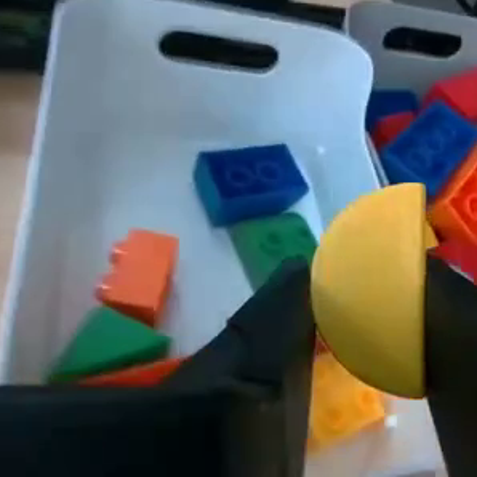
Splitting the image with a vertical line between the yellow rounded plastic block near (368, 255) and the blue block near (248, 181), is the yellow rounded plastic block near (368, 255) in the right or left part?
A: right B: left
A: right
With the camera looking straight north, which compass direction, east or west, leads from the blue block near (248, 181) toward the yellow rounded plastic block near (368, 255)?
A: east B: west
A: east
